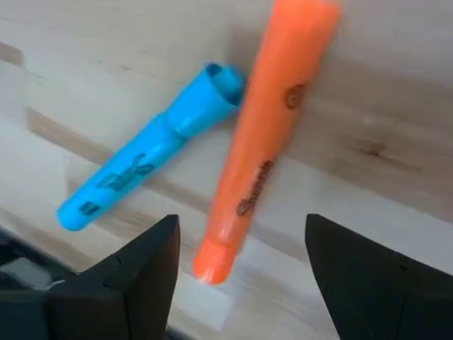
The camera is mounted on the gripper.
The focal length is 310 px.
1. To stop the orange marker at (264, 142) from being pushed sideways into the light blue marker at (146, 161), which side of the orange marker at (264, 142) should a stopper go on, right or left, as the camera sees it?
left
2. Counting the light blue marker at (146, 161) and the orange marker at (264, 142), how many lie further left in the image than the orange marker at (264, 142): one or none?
one
